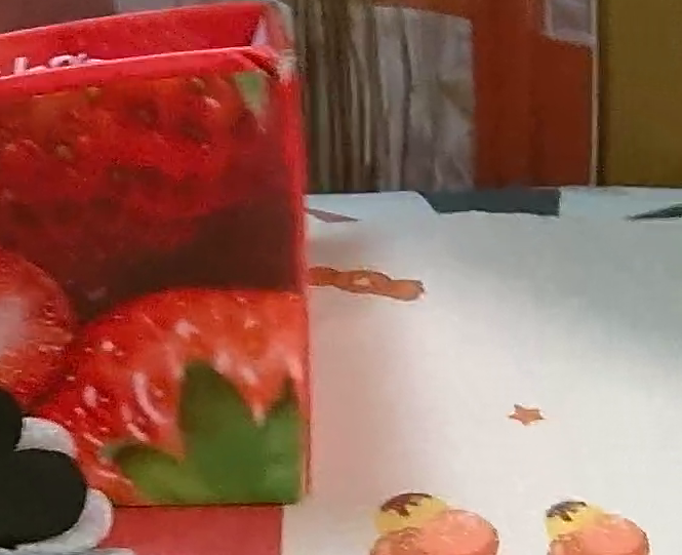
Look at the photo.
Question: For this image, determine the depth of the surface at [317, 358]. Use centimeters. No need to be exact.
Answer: 31 cm, roughly.

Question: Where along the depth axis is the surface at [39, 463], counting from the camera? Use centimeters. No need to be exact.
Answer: Maybe 19 cm.

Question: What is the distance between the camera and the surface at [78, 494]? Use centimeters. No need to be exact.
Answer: About 19 cm.

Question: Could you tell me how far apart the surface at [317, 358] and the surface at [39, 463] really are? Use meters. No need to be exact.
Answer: Somewhere around 0.14 m.

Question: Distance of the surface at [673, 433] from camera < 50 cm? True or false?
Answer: True.

